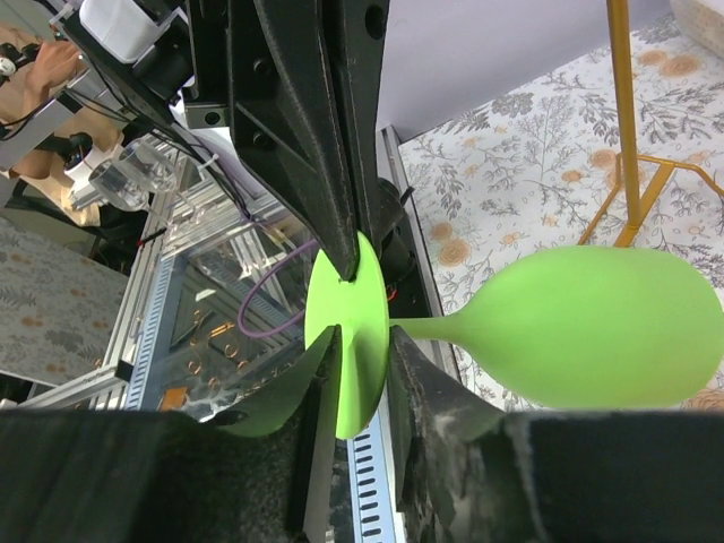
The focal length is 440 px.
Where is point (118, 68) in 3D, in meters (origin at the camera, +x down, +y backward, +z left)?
(-0.198, -0.417, 0.236)

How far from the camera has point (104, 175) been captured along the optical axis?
2.622 ft

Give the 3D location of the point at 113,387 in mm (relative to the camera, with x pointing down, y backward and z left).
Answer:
(176, -697, 401)

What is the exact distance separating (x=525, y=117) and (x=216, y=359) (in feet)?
1.800

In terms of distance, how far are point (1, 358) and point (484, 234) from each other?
200.6 cm

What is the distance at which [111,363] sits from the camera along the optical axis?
2.314 feet

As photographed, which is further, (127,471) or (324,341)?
(324,341)

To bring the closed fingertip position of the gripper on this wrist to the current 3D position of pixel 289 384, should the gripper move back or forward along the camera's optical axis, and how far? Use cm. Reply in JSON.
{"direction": "back", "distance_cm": 5.8}

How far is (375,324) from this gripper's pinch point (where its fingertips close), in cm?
1.7

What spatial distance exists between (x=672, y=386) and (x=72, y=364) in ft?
7.538

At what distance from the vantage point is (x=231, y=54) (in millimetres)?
152

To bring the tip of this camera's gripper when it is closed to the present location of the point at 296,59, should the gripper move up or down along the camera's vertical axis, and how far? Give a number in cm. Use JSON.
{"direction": "up", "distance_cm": 8.5}

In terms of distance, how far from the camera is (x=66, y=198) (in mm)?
1468

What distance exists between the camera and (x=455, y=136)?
2.148ft

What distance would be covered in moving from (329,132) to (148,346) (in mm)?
692

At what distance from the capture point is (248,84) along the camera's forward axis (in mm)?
162

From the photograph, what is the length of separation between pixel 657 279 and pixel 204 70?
193mm

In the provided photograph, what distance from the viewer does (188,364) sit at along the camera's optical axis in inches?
25.65

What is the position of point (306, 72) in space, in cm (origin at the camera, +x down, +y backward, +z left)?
(-6.3, -13.6, 1.9)

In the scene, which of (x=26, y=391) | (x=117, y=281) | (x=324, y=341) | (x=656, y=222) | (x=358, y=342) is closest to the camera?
(x=324, y=341)

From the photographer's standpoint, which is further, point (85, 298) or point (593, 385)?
point (85, 298)

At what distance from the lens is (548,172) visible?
1.755 ft

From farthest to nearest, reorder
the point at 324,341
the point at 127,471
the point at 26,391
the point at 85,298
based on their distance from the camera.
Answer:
1. the point at 85,298
2. the point at 26,391
3. the point at 324,341
4. the point at 127,471

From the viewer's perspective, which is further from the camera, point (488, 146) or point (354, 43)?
point (488, 146)

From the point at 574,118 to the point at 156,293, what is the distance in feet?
2.394

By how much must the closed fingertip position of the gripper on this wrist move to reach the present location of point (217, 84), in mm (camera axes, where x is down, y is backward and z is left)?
(-96, -28, 59)

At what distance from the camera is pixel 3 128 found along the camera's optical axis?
62.7 cm
